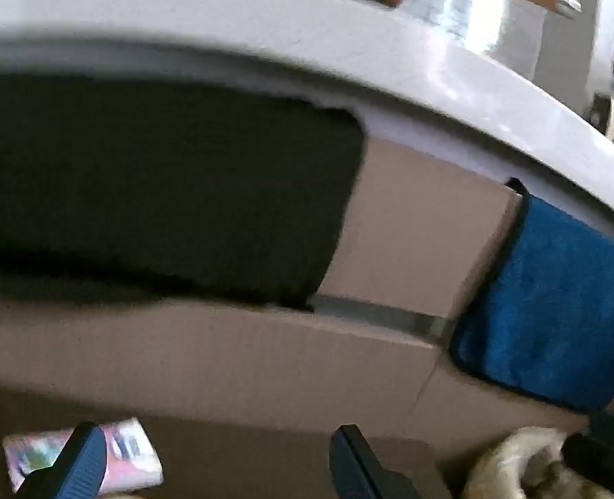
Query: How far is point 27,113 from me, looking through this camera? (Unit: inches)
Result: 8.6 in.
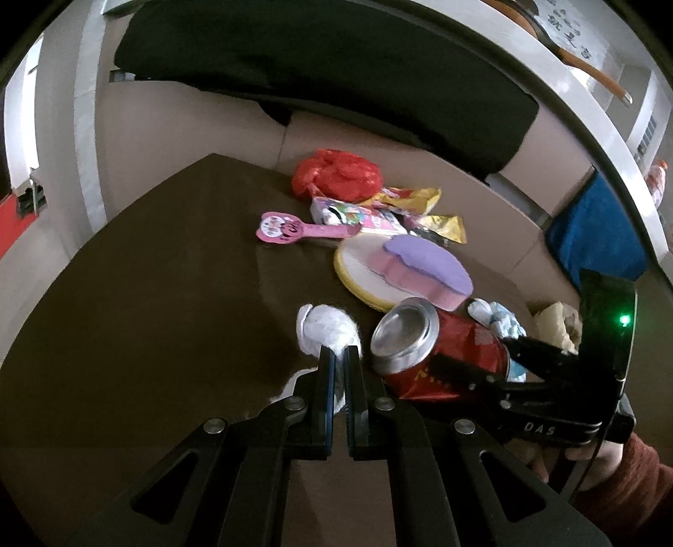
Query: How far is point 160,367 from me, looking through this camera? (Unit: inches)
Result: 5.0 in.
